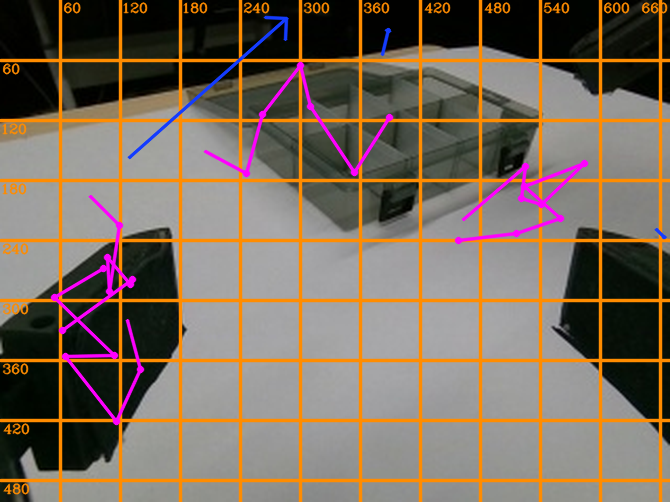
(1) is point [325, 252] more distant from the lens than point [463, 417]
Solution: yes
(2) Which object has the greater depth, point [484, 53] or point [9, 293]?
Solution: point [484, 53]
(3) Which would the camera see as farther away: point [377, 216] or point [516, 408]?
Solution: point [377, 216]
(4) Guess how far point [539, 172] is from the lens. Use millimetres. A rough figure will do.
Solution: around 367 millimeters
